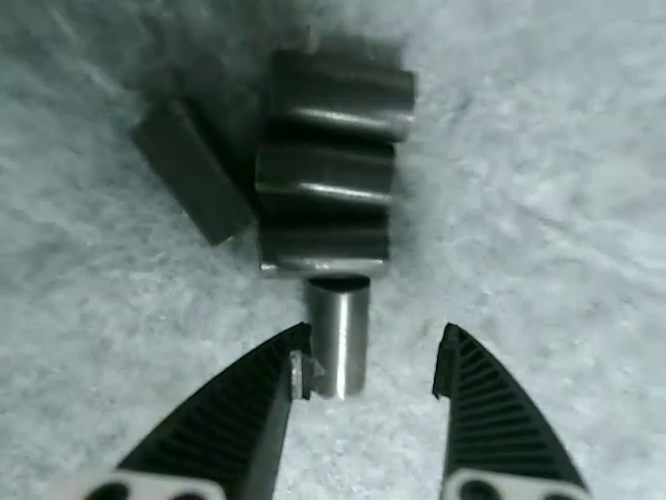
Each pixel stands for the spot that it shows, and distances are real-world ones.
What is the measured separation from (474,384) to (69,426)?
129mm

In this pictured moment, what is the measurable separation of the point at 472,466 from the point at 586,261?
0.09 meters

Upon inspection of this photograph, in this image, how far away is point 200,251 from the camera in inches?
5.33

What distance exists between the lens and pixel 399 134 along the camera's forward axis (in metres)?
0.12

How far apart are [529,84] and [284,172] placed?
0.237 feet

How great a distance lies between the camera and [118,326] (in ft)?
0.46

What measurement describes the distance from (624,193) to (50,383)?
0.605 feet

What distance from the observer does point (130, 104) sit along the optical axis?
123 mm

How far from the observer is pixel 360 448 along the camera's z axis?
16.2 cm

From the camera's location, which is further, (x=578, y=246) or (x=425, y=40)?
(x=578, y=246)

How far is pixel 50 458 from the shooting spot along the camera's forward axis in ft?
0.51

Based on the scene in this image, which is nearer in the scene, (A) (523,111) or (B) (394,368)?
(A) (523,111)

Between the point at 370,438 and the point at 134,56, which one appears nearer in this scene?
the point at 134,56

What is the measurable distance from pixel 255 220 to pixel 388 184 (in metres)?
0.04

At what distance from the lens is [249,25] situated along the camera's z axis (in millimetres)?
120

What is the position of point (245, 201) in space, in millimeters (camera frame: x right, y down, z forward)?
(-25, -12, 119)

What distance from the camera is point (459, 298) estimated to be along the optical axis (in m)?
0.15

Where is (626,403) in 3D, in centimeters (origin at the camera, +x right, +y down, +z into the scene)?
(9.8, 5.4, 16.4)

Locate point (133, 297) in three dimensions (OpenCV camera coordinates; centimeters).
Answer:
(-6.2, 1.4, 13.8)

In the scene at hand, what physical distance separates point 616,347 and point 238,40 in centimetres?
15.0

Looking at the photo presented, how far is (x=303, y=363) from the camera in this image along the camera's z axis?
0.12m
